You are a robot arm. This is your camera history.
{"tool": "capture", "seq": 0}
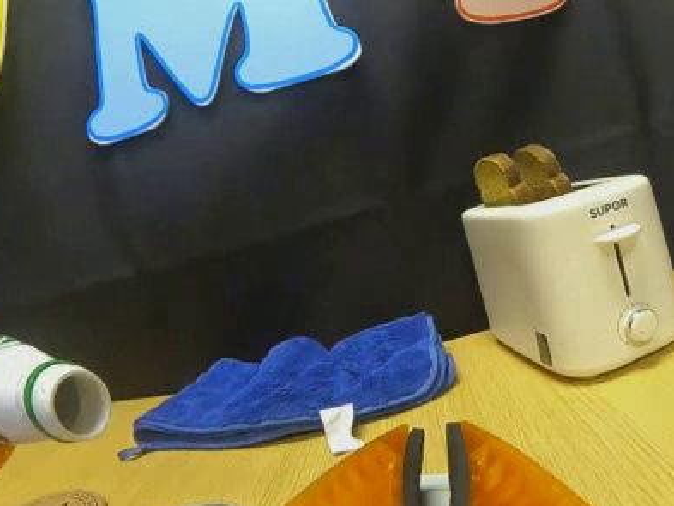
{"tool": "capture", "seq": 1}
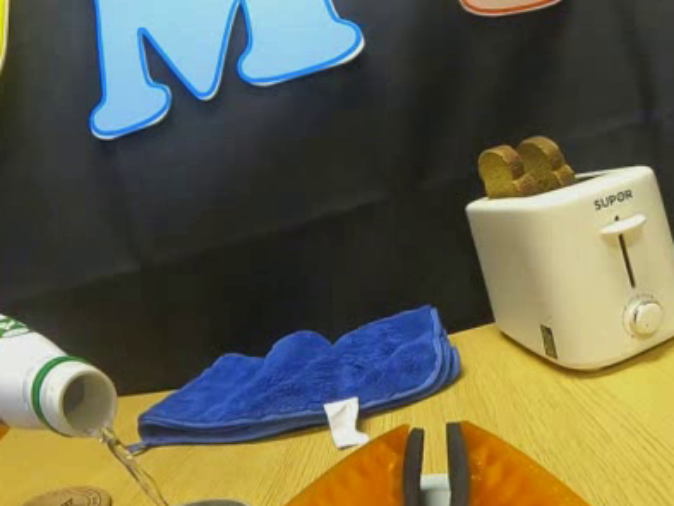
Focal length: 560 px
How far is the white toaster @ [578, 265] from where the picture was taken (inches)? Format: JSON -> {"estimate_in": 14.8}
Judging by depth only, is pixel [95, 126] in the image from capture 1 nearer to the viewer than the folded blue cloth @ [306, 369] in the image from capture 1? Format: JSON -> {"estimate": false}
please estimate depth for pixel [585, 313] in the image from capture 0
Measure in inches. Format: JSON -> {"estimate_in": 14.9}
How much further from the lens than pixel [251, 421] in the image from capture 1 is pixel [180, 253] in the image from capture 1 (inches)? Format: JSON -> {"estimate_in": 8.7}
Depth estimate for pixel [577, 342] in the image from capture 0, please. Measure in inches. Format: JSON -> {"estimate_in": 15.2}
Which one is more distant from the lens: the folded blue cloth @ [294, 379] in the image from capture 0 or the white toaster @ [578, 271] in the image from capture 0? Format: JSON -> {"estimate": "folded blue cloth"}
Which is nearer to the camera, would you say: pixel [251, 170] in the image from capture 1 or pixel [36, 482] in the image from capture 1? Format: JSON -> {"estimate": "pixel [36, 482] in the image from capture 1"}
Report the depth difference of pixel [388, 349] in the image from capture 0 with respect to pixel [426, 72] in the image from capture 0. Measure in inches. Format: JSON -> {"estimate_in": -3.7}
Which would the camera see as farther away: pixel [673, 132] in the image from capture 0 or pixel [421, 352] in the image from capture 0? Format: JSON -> {"estimate": "pixel [673, 132] in the image from capture 0"}
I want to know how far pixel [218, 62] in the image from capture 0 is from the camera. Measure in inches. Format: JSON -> {"estimate_in": 25.3}
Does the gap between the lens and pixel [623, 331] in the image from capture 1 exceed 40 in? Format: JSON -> {"estimate": false}
